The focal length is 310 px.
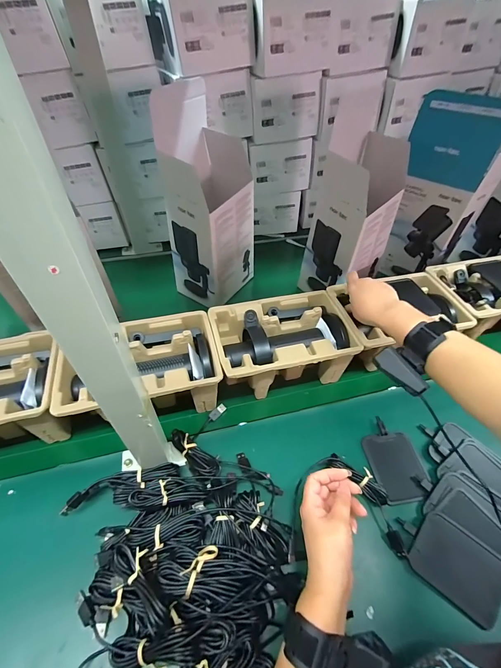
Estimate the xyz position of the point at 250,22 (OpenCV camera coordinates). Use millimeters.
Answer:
(0, -551, 543)

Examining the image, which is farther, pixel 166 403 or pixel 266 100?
pixel 266 100

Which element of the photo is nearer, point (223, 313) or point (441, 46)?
point (223, 313)

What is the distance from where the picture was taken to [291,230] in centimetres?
85.4

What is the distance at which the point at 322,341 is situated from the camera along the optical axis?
482mm

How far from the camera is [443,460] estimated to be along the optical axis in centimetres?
45.3

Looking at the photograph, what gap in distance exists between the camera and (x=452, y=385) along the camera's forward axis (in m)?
0.358

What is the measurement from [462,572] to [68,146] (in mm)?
939

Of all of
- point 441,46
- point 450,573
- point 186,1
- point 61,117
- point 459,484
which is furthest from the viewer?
point 441,46

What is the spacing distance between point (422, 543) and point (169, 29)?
0.862m

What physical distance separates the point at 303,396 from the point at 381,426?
0.134 metres

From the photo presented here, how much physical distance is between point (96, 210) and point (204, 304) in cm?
33.4

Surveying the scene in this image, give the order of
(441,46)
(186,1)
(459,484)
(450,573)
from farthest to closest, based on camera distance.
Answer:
(441,46) > (186,1) > (459,484) > (450,573)

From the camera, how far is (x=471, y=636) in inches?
13.59

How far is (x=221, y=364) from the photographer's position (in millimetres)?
449

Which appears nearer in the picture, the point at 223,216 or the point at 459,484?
the point at 459,484

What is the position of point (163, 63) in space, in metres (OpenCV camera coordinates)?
(-0.173, -0.535, 0.608)

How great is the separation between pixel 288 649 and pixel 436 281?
0.597 metres

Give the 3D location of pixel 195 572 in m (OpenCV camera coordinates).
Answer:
(-0.056, 0.244, 0.315)

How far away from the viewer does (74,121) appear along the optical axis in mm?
590

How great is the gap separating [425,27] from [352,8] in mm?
155

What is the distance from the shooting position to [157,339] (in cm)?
50.4

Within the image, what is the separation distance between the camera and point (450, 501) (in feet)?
1.347
